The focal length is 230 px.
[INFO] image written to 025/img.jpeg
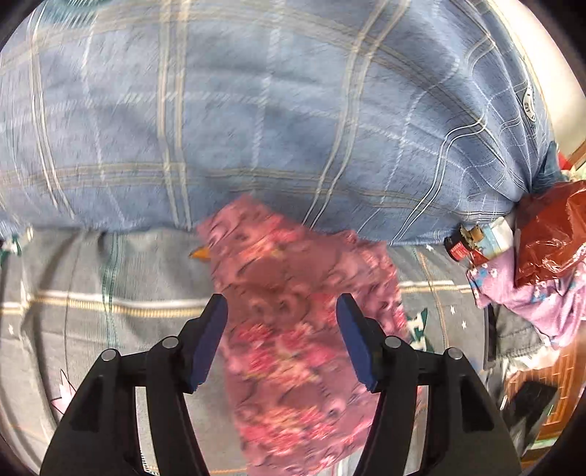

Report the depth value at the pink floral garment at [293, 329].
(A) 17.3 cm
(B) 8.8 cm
(A) 17.3 cm
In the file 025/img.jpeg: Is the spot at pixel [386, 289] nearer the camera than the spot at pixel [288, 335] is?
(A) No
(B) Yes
(A) No
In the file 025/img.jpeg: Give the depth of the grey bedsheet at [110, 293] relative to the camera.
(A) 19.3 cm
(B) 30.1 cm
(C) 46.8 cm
(A) 19.3 cm
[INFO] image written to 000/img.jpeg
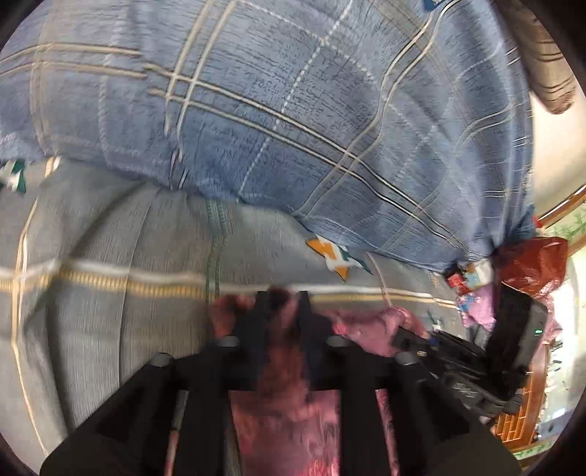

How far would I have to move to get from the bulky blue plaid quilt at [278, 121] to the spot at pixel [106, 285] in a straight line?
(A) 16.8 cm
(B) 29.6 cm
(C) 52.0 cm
(A) 16.8 cm
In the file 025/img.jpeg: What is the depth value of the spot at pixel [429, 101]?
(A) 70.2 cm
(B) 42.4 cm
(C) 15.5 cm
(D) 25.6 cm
(C) 15.5 cm
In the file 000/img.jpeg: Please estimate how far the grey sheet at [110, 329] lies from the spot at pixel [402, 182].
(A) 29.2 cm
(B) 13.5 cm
(A) 29.2 cm
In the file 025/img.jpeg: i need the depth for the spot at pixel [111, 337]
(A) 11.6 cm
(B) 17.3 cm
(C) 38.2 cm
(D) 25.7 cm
(B) 17.3 cm
